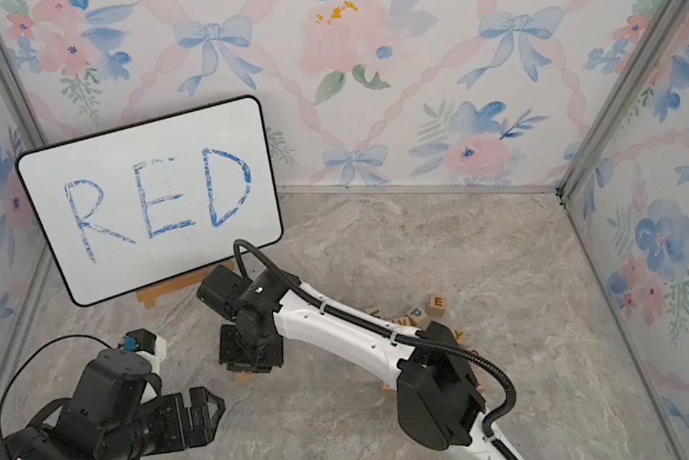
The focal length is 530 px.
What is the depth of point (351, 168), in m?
1.24
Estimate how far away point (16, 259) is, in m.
1.09
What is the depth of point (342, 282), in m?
1.08
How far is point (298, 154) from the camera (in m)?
1.21
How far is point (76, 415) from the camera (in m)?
0.52
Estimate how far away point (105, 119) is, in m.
1.13
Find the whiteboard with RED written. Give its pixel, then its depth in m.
(142, 204), 0.942 m
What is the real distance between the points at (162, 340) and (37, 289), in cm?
54.2
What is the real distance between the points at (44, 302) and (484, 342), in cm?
85.2
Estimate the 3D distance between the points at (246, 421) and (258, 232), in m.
0.37
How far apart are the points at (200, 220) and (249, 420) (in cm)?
36.9
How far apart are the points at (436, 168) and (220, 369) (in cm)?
67.4
